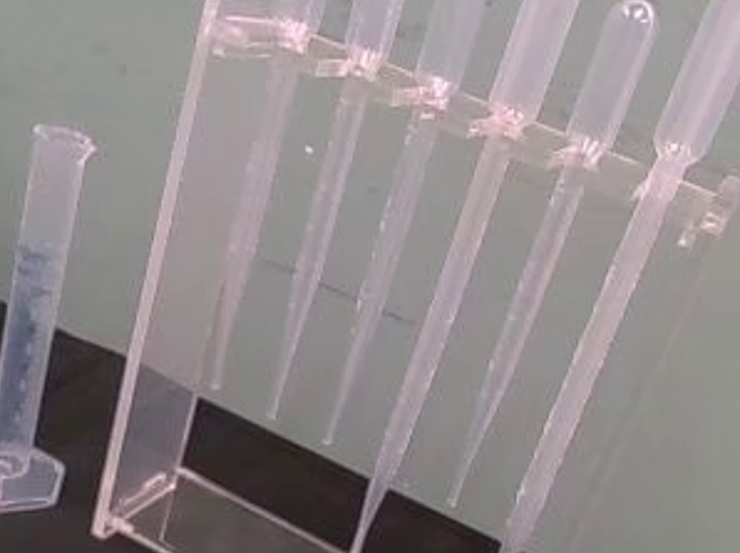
Input: Could you estimate how far pixel x=314, y=26 is from the camera? Use centimetres.
Output: 29.4 cm
Input: Which is the more faraway one, pixel x=366, y=192 or pixel x=219, y=464?
Output: pixel x=366, y=192
Input: How far does the camera sit from pixel x=93, y=192? Use centimetres.
Output: 77.5 cm
Input: Tell me: pixel x=112, y=137 or pixel x=500, y=112, which is nearer the camera?
Output: pixel x=500, y=112
Input: From the camera's point of view, is pixel x=177, y=189 more than 60 cm away? Answer yes or no.
Output: no
Input: How long would a straight line from pixel x=93, y=192 to pixel x=314, y=26 be? Use centimetres.
Output: 51.9 cm
Input: What's the length of the vector from pixel x=366, y=192 to pixel x=177, y=189? Use centimetres.
Output: 39.0 cm
